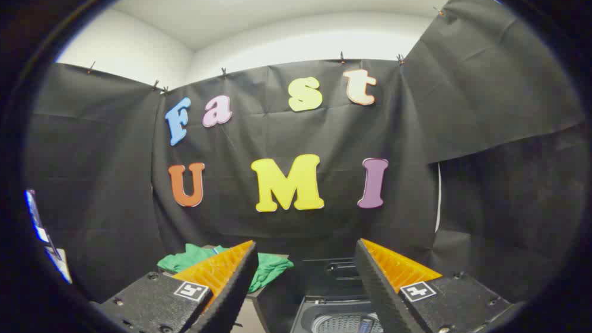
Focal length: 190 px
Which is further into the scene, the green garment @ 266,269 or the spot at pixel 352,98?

The spot at pixel 352,98 is further.

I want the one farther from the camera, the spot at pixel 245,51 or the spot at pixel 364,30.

That would be the spot at pixel 245,51.

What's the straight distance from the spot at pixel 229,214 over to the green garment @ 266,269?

roughly 24.0 in

